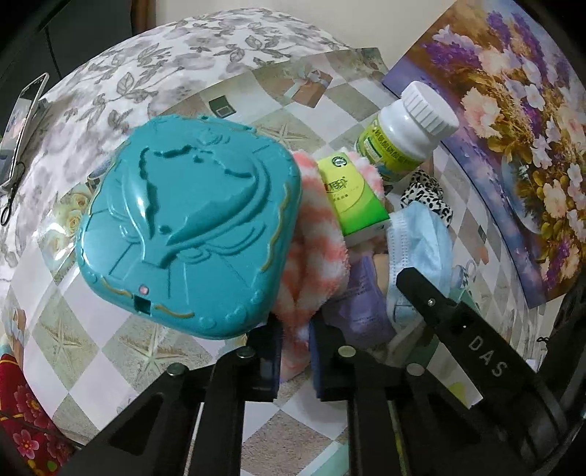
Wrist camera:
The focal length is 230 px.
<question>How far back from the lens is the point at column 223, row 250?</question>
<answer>6.5 centimeters</answer>
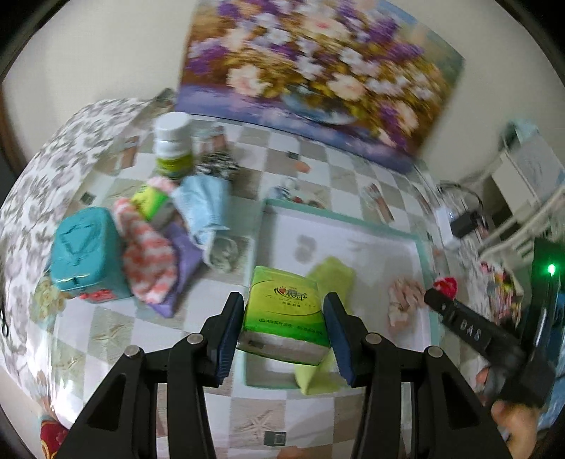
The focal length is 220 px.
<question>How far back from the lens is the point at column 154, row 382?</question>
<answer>6.2 centimeters</answer>
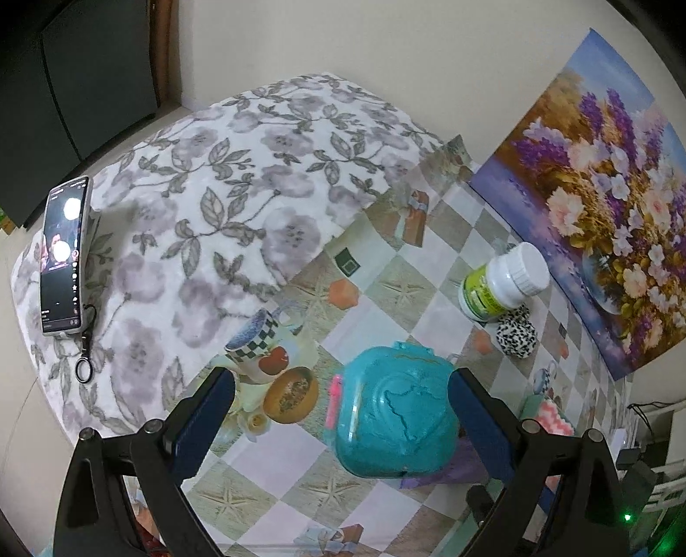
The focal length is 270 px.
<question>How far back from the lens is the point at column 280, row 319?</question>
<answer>22.5 centimeters</answer>
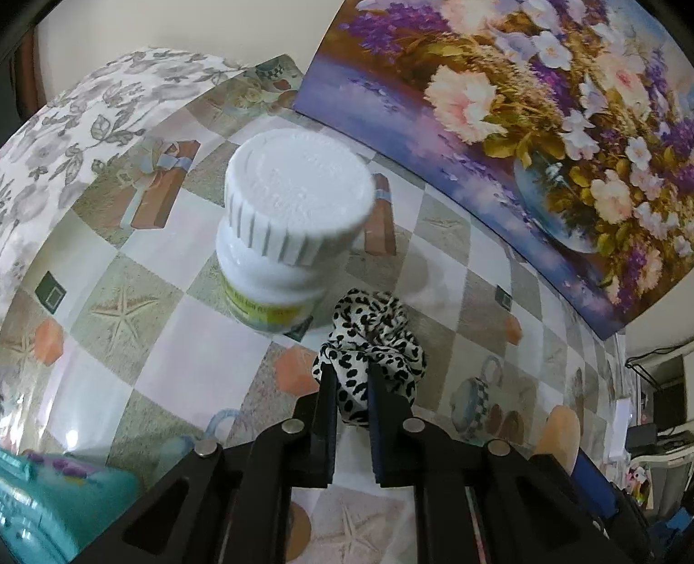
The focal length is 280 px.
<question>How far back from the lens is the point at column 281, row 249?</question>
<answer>8.1 centimeters</answer>
